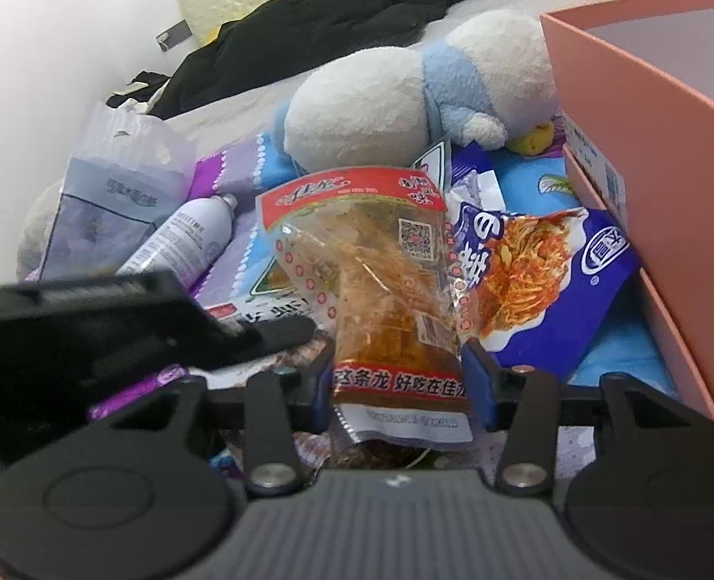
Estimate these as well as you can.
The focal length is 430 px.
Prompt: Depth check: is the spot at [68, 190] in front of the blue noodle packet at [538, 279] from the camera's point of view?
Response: no

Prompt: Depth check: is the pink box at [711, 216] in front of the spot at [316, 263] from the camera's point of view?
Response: yes

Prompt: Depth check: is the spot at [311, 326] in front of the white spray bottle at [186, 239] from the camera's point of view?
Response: yes

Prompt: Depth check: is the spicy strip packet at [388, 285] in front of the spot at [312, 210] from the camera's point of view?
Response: yes

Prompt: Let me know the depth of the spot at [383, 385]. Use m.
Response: 0.133

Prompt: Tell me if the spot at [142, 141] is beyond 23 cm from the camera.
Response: yes

